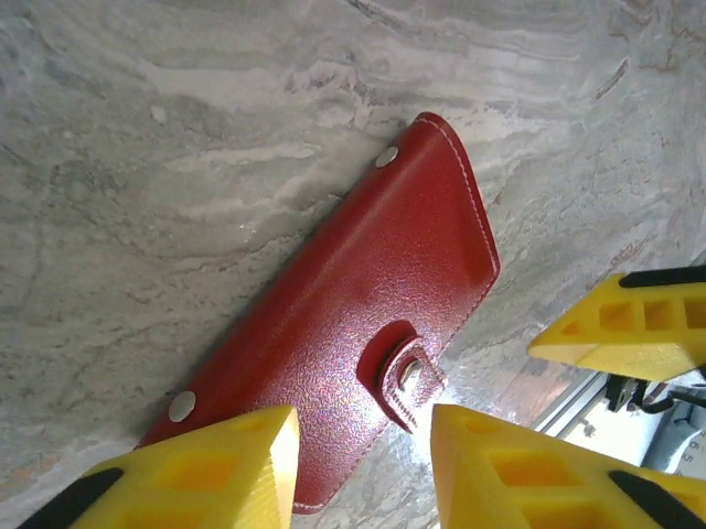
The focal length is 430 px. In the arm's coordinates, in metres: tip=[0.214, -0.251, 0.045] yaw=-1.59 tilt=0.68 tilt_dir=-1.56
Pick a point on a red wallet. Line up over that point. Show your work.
Red wallet: at (344, 338)
Where the gripper would land: (310, 377)
Error right in the picture: about 0.011 m
Error up in the picture: about 0.007 m
Picture right, in the arm's axes = (cos(yaw), sin(yaw)) = (cos(-1.59), sin(-1.59)) = (-0.019, -1.000)
Picture up, in the arm's axes = (-sin(yaw), cos(yaw)) = (1.000, -0.019)
Move = error right * picture right + error up * picture up = 0.011 * (-0.019, -1.000) + 0.007 * (1.000, -0.019) = (0.007, -0.011) m
Target = tip + move = (0.214, -0.251) + (0.007, -0.011) = (0.221, -0.262) m
Distance to move = sqrt(0.007^2 + (-0.011)^2) = 0.013 m
Lined up to begin with (within 0.02 m)? 0.013 < 0.02, so yes
